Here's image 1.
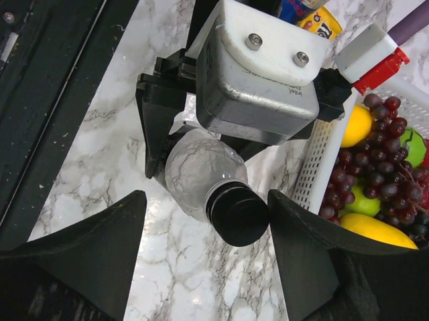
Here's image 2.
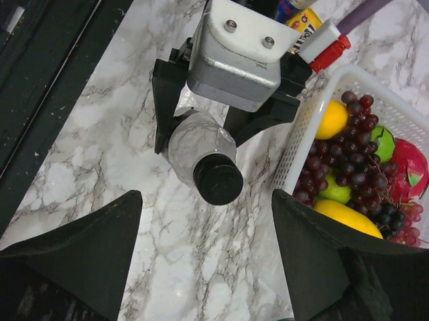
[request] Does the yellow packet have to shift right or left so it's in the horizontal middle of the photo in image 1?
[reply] left
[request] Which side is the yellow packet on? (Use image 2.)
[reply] right
